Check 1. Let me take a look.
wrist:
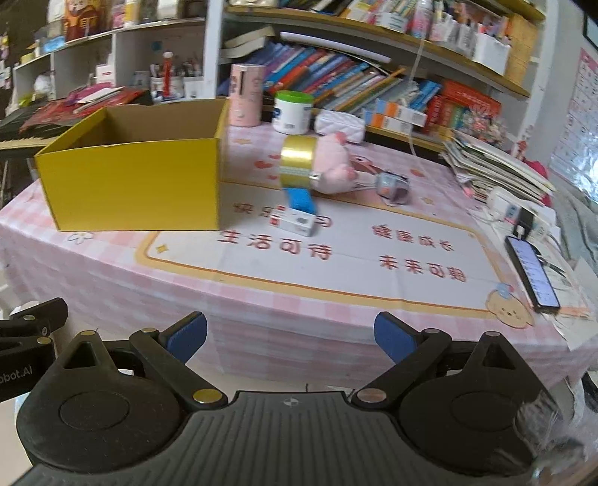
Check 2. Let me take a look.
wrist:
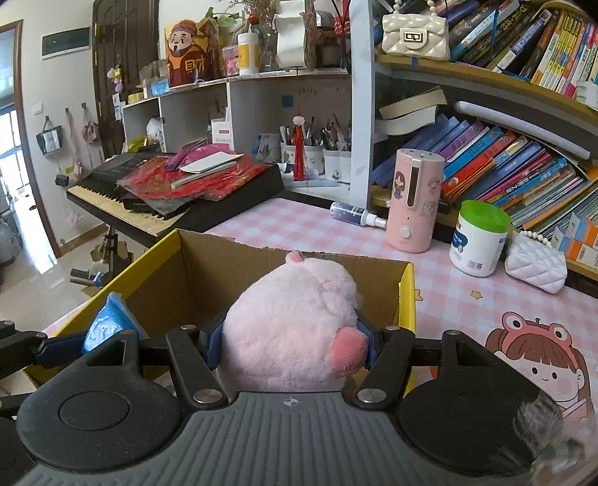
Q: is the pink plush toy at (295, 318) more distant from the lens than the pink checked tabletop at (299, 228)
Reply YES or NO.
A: NO
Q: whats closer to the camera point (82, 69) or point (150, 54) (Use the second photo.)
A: point (150, 54)
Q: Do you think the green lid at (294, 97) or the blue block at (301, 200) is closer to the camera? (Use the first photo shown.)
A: the blue block
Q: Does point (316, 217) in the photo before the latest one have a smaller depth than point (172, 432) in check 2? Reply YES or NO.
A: NO
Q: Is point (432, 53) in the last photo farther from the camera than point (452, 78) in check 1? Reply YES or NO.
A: NO
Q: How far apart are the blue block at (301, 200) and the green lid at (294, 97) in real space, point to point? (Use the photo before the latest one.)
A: about 36.0 centimetres
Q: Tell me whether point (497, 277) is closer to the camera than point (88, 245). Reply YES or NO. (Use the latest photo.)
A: YES
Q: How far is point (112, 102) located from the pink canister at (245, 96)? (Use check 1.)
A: about 40.8 centimetres
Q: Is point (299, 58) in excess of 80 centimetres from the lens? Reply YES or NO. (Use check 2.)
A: NO
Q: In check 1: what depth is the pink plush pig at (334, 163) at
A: about 36.0 centimetres
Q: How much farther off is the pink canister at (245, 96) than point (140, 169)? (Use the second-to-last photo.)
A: about 34.3 centimetres
